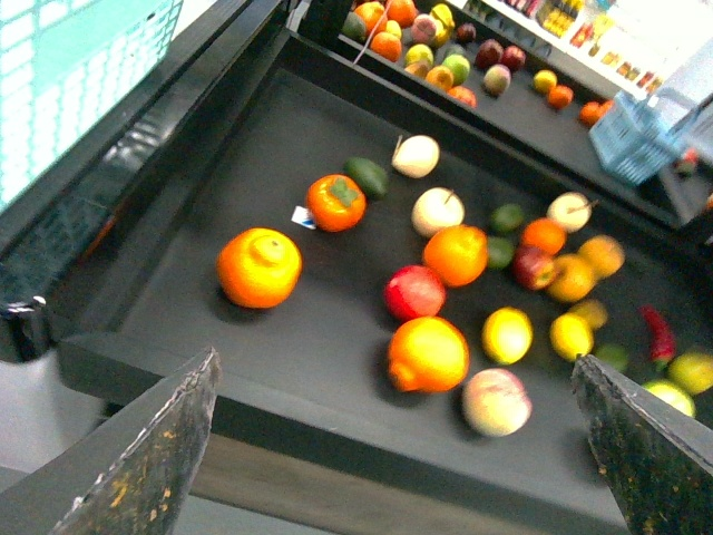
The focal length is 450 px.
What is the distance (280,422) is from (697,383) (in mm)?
831

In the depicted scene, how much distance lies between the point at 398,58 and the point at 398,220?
0.630 meters

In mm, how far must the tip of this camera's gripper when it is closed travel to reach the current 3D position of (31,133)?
297

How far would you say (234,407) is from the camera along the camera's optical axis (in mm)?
414

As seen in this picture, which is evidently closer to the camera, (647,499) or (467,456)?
(647,499)

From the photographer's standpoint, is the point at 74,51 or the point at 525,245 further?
the point at 525,245

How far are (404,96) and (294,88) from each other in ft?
0.733

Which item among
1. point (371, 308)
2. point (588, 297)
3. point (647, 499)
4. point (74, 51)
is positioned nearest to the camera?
point (647, 499)

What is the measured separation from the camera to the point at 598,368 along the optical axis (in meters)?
0.094

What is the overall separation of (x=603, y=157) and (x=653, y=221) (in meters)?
0.360

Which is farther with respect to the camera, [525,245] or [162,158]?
[525,245]

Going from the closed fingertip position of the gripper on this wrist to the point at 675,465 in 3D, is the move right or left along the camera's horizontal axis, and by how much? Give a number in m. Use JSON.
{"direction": "right", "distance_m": 0.044}

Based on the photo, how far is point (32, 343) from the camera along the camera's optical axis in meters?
0.310

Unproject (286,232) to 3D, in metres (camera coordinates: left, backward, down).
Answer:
(0.097, -0.628, -0.056)

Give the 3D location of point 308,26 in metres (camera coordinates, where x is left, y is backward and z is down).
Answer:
(0.095, -0.876, -0.487)

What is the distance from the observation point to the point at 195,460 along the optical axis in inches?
3.59

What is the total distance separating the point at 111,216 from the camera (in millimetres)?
342

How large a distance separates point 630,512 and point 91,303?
398mm

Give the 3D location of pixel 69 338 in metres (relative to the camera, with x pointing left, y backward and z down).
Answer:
(0.230, -0.354, 0.054)

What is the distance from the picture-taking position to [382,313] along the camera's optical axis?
2.016 ft

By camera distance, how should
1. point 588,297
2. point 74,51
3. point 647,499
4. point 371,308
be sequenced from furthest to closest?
point 588,297 > point 371,308 > point 74,51 > point 647,499

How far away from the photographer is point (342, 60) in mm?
875

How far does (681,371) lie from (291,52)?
0.976 meters

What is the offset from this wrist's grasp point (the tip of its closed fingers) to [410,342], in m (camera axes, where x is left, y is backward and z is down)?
(-0.057, -0.435, 0.064)

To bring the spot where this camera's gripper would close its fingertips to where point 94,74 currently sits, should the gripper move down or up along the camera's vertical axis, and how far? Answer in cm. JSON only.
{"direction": "up", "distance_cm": 16.5}

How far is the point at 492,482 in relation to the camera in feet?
1.577

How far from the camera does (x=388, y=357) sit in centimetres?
57.4
